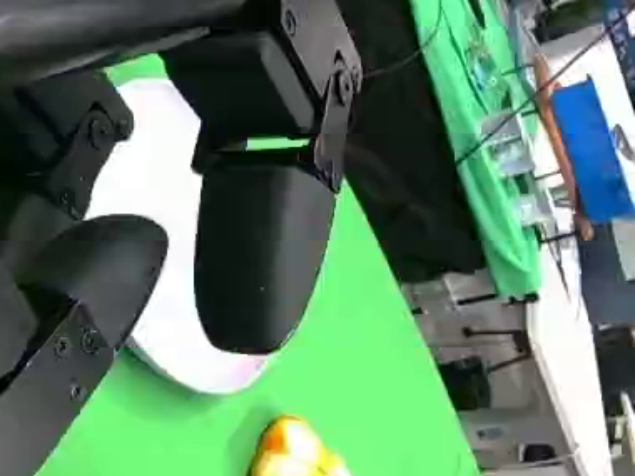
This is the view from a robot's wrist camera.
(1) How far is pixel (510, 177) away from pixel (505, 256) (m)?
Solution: 0.129
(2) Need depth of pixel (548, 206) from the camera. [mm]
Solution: 1136
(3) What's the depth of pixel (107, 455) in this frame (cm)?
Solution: 31.9
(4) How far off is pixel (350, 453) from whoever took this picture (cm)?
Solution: 54.5
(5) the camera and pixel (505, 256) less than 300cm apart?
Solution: Yep
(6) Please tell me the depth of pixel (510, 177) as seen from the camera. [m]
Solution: 1.102
